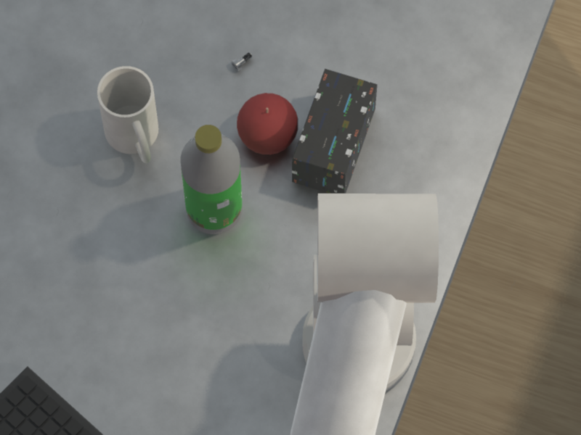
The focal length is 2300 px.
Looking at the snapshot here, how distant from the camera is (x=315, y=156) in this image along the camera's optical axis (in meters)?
2.721

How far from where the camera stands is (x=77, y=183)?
9.147 feet

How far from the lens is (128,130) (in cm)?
273.5

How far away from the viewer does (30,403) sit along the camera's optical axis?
2668mm

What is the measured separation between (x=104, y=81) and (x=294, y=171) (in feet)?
0.823

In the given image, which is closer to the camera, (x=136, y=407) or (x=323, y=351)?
(x=323, y=351)

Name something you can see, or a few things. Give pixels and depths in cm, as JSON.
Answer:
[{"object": "mug", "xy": [128, 111], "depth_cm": 281.9}, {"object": "box", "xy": [334, 133], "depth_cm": 273.2}]

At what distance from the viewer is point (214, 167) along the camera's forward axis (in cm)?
260.5

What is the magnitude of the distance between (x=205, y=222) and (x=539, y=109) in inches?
40.07

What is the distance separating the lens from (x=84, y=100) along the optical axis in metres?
2.829

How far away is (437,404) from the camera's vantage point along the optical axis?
3426mm

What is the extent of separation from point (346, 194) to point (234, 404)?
615 mm

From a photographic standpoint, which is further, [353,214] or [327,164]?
[327,164]

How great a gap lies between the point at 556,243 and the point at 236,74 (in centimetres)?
85.7

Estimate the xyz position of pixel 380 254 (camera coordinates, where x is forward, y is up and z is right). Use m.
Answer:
(2.089, -0.033, 0.082)

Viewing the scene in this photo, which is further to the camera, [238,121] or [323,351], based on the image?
[238,121]

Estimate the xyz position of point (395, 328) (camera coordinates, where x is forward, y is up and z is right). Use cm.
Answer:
(213.1, -10.4, 9.7)

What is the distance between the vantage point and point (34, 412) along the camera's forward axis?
266.8 cm
